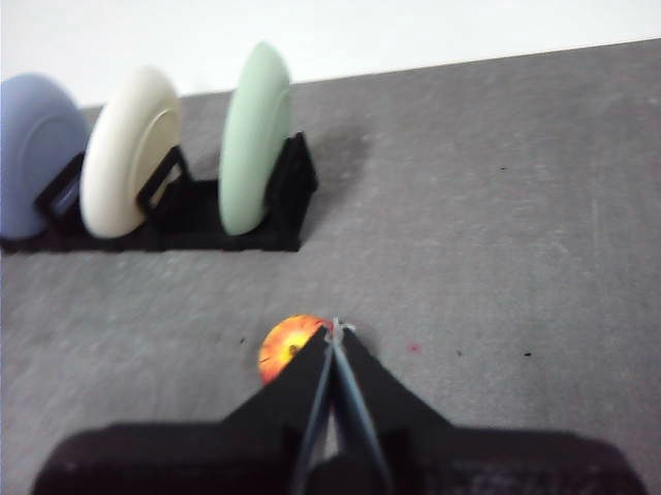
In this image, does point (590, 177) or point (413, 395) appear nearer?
point (413, 395)

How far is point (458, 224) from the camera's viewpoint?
0.488 metres

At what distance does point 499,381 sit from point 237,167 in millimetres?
274

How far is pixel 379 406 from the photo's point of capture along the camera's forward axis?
0.086 m

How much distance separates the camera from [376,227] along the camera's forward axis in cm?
50.8

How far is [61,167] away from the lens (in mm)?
567

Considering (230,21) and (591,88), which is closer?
(591,88)

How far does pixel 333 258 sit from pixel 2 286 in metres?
0.401

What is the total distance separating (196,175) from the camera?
64.4 centimetres

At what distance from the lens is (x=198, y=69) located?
2.584 ft

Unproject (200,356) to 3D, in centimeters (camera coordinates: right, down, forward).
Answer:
(-12.7, 10.2, 43.1)

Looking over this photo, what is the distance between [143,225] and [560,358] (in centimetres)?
45.1

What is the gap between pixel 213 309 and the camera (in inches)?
18.39

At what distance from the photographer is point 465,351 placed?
0.384 meters

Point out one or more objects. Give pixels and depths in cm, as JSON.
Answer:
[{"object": "black plate rack", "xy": [266, 223], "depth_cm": 50.1}, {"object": "red apple", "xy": [284, 348], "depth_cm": 34.7}, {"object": "cream yellow plate", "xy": [127, 152], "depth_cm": 44.4}, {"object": "pale green plate", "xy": [253, 135], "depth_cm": 39.6}]

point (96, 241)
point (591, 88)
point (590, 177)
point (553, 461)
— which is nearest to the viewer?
point (553, 461)

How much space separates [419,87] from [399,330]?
0.434 meters

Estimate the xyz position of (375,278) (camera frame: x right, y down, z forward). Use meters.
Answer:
(0.036, 0.032, 0.457)
